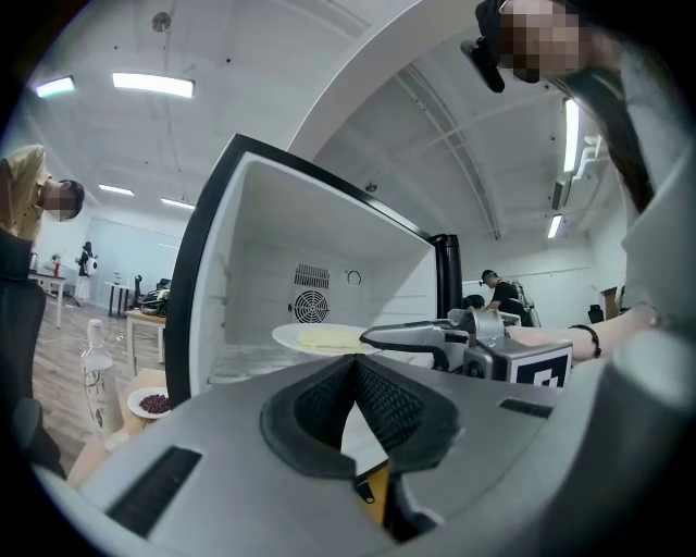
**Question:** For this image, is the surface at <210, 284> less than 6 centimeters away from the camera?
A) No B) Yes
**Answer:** A) No

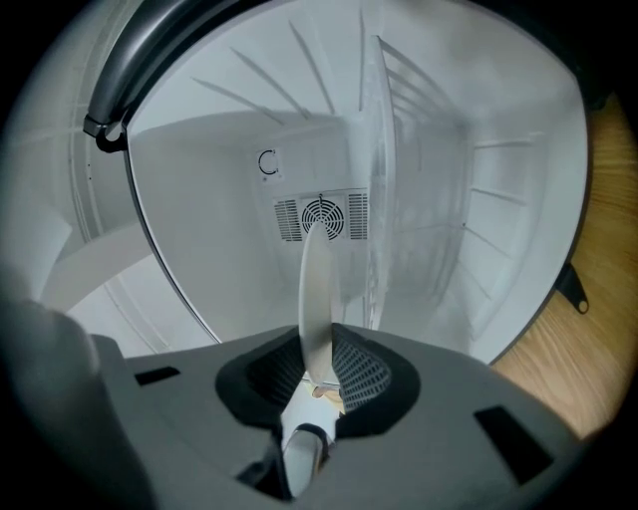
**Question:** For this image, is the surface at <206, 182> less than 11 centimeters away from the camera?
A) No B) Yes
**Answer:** A) No

